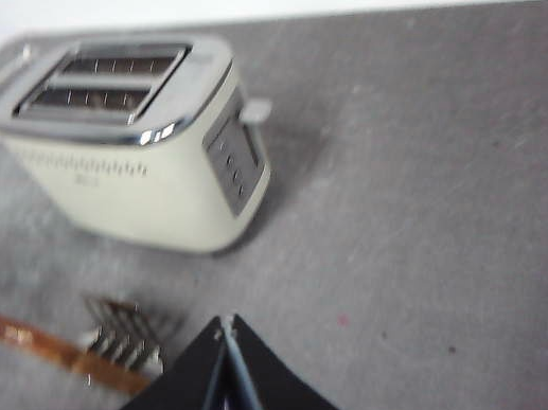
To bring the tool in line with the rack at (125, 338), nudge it left.
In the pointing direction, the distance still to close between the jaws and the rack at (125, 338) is 30.8 cm.
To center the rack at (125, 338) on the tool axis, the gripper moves 10.2 cm left and 19.9 cm down.
